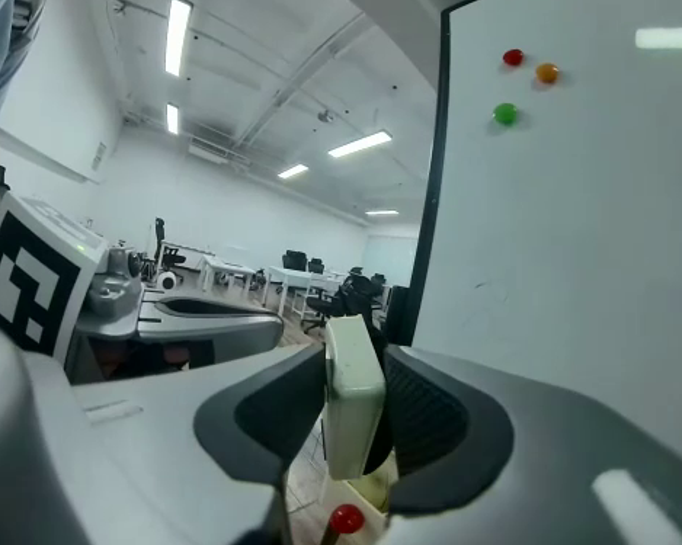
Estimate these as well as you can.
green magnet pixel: (x=506, y=114)
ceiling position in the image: (x=263, y=61)
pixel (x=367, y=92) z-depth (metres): 2.38
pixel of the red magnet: (x=512, y=58)
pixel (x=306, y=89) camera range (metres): 2.49
